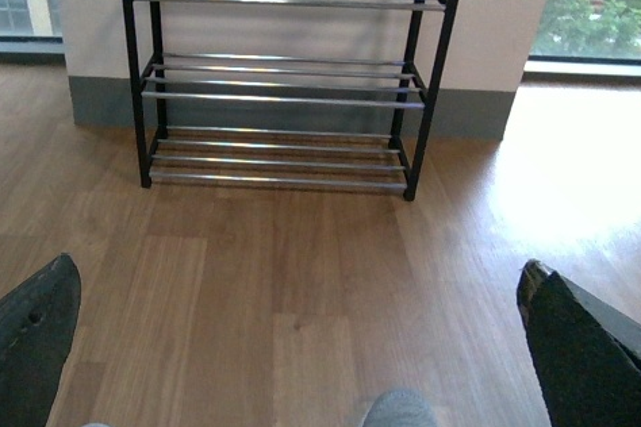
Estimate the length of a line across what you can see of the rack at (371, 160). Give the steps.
True span ≈ 47.0 cm
Opposite edges: (123, 14), (455, 14)
Span in pixels = 455 − 123 = 332 px
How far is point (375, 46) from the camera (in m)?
1.024
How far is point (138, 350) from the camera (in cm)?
66.9
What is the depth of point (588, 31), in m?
1.371
